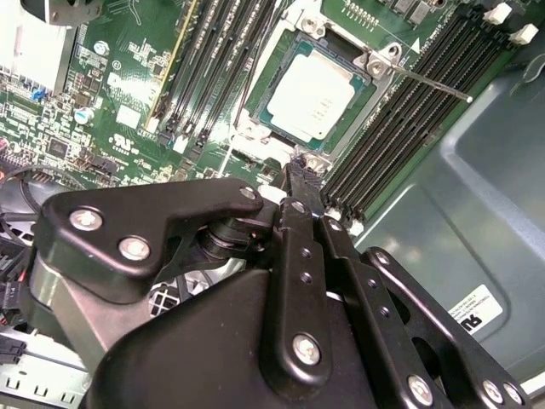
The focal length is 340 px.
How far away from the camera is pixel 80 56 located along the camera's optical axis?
0.197 metres

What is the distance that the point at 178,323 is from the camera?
63 millimetres

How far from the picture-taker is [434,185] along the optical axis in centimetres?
21.3

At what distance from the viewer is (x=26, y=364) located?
0.737 ft

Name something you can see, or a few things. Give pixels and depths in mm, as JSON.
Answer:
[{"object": "thin lever", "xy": [430, 83], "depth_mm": 158}, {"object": "cpu", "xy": [314, 93], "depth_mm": 201}]

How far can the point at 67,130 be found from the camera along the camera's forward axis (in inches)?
8.73

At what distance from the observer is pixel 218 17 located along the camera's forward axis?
0.184 meters

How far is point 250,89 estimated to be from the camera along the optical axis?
0.674 ft

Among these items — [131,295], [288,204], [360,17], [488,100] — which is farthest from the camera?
[488,100]

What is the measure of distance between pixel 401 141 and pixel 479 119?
4.7 cm

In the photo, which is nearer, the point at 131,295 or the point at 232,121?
the point at 131,295

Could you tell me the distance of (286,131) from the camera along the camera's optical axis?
215 mm

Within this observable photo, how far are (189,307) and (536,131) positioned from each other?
19.0 cm

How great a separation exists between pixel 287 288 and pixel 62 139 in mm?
216

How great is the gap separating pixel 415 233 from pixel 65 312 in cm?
19.4

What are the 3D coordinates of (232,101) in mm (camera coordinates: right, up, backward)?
(-24, 63, -210)

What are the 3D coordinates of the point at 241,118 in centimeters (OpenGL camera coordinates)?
(-1.9, 5.3, -21.3)

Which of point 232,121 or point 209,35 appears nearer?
point 209,35
